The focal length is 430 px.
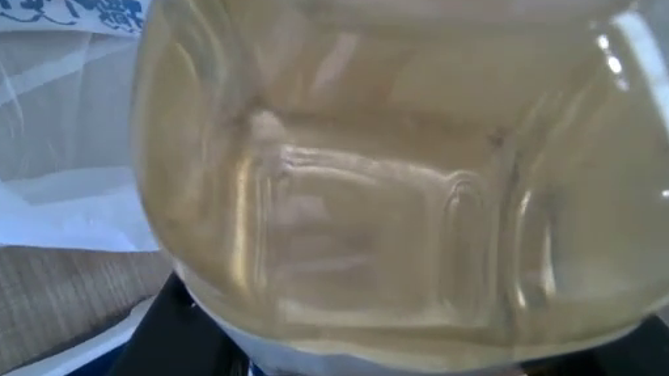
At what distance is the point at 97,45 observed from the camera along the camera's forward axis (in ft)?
0.821

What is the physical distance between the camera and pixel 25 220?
0.500ft

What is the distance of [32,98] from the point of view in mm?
222

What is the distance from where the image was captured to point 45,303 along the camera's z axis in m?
0.196

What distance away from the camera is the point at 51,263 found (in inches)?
7.97

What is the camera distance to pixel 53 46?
234 mm

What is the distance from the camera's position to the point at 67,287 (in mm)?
205

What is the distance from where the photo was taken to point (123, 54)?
26.1 centimetres

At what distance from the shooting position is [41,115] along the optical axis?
22.3 centimetres
